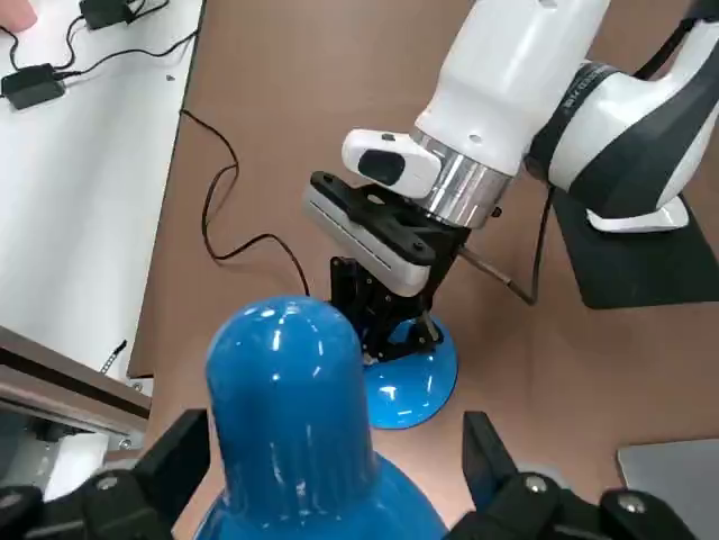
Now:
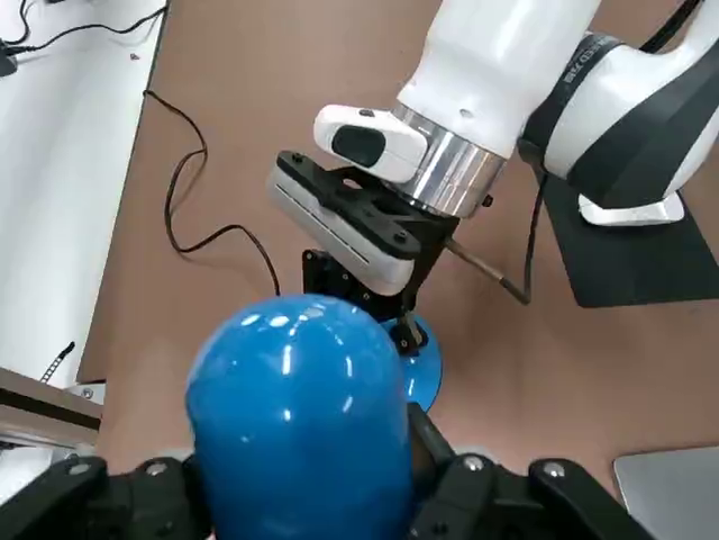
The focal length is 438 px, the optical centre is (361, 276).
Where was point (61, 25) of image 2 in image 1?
[103, 50]
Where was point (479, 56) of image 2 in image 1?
[486, 90]
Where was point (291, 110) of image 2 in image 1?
[315, 126]
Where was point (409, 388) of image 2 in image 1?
[428, 383]
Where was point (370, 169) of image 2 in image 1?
[391, 187]
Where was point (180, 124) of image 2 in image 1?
[213, 140]
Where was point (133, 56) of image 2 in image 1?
[168, 77]
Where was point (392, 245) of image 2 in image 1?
[411, 253]
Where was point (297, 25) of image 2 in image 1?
[319, 45]
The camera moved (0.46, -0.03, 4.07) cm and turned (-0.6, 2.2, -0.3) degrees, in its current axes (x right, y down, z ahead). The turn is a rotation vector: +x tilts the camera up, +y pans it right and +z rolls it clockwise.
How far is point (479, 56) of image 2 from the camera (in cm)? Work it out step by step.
Match in image 1: (486, 90)
Lens distortion: small
Corrected for the turn = (486, 90) rotated by (0.6, -2.2, 0.3) degrees = (469, 87)
Parallax in y = 87 - 56 = 31 px
Pixels from centre = 87 - 276 = -189 px
Depth = (focal length × move down - pixels from centre × move ahead) / parallax = (438 × (-0.03) - (-189) × 4.07) / 31 = (-13.14 - (-769.23)) / 31 = 756.09 / 31 = 24.4 cm
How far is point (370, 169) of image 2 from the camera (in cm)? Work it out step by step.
Match in image 1: (391, 187)
Lens distortion: small
Corrected for the turn = (391, 187) rotated by (0.6, -2.2, 0.3) degrees = (375, 183)
Parallax in y = 183 - 169 = 14 px
Pixels from centre = 183 - 276 = -93 px
Depth = (focal length × move down - pixels from centre × move ahead) / parallax = (438 × (-0.03) - (-93) × 4.07) / 14 = (-13.14 - (-378.51)) / 14 = 365.37 / 14 = 26.1 cm
